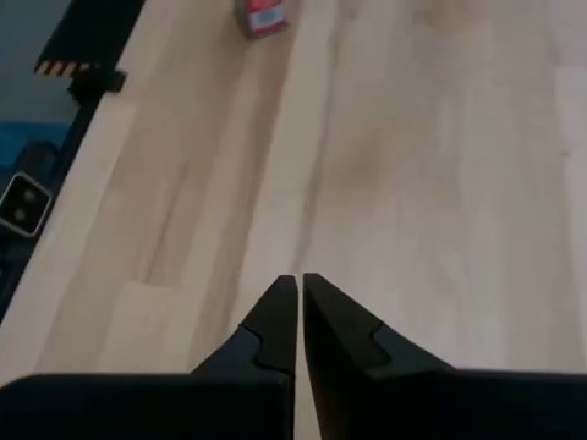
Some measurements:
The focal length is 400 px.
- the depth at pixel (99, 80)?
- 39.1 cm
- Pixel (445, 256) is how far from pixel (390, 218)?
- 4.8 cm
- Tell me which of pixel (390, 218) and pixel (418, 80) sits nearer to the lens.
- Pixel (390, 218)
